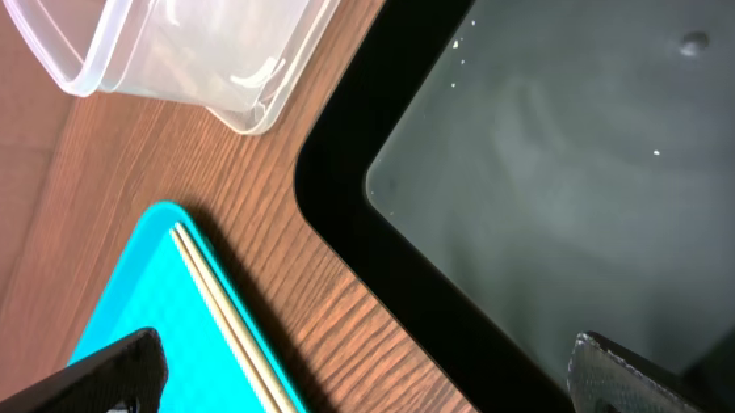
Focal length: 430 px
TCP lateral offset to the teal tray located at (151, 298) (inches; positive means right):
-6.6
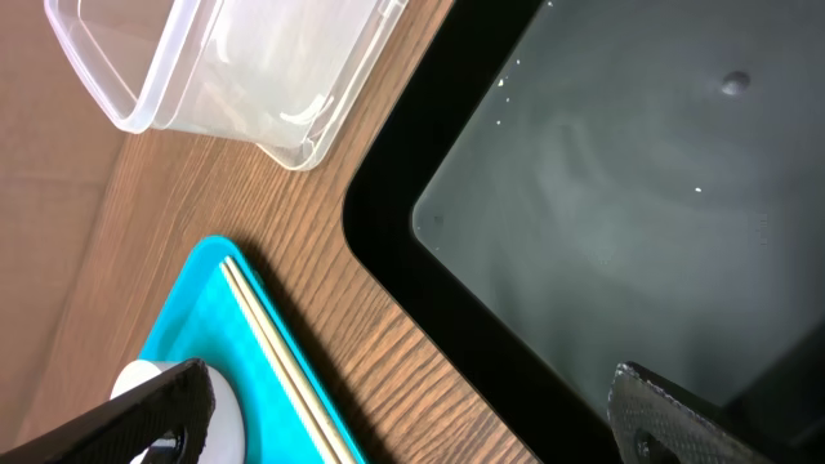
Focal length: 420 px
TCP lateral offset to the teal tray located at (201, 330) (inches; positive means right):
-6.6
